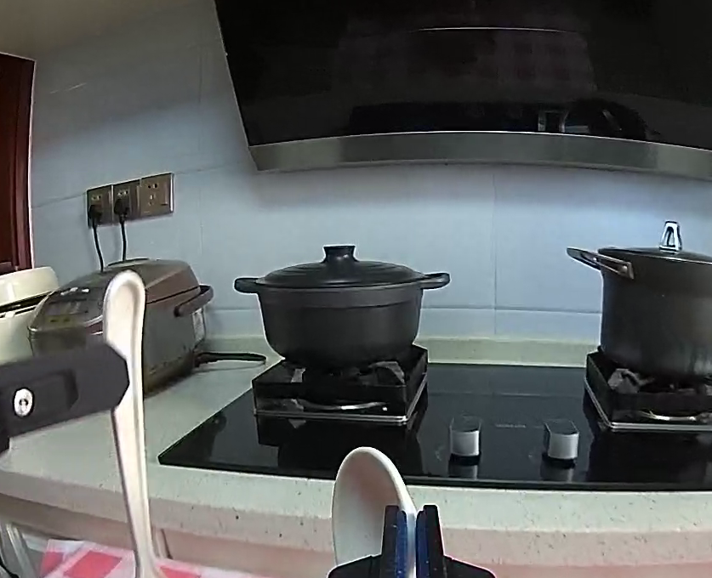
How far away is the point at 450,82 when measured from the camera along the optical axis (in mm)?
791

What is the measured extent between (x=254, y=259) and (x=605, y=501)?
832 mm

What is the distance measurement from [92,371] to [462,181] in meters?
0.90

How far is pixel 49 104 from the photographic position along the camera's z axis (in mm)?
1176

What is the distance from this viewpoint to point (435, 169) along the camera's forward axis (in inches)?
38.07

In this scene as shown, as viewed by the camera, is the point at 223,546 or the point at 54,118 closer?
the point at 223,546

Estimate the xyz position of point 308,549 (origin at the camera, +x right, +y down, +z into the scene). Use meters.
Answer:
(-0.049, 0.242, 0.449)

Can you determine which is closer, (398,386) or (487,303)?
(398,386)

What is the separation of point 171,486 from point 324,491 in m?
0.17

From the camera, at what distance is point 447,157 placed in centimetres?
87.5

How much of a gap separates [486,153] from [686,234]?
16.48 inches

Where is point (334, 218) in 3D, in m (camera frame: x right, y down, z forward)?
(-0.042, -0.140, 1.025)

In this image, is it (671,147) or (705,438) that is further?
(671,147)

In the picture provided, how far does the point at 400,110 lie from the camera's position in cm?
83.9

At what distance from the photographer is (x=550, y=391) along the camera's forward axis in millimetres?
735

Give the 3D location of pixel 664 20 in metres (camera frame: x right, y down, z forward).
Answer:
(0.448, -0.443, 0.633)

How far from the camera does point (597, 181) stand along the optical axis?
89.5 cm

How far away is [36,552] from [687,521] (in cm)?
81.9

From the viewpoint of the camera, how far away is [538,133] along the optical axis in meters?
0.81

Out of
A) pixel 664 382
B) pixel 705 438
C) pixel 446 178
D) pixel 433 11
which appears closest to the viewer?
pixel 705 438

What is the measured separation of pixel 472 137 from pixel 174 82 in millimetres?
675

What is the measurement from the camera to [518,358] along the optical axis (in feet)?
2.99

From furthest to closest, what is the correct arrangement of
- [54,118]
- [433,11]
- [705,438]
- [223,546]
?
[54,118]
[433,11]
[705,438]
[223,546]
